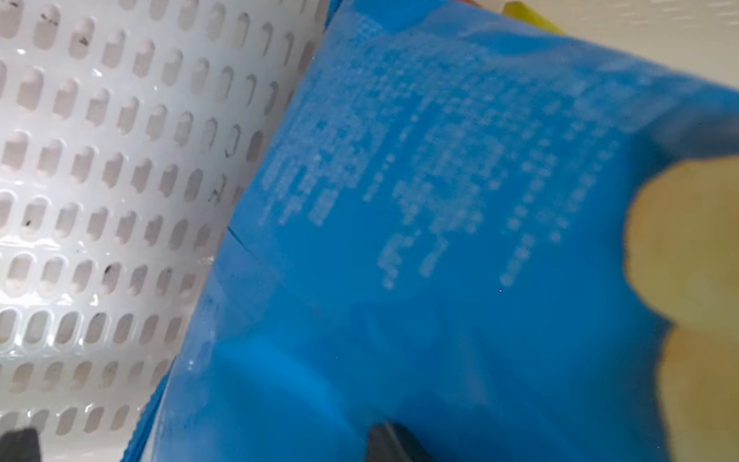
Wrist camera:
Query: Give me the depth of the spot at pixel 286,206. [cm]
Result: 12.9
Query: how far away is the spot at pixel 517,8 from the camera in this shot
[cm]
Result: 23.4
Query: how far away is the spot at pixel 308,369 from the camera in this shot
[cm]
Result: 11.6
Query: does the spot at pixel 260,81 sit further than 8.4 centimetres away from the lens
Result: yes
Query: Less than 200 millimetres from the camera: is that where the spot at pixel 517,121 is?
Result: yes
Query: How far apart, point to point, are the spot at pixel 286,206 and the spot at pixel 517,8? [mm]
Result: 149
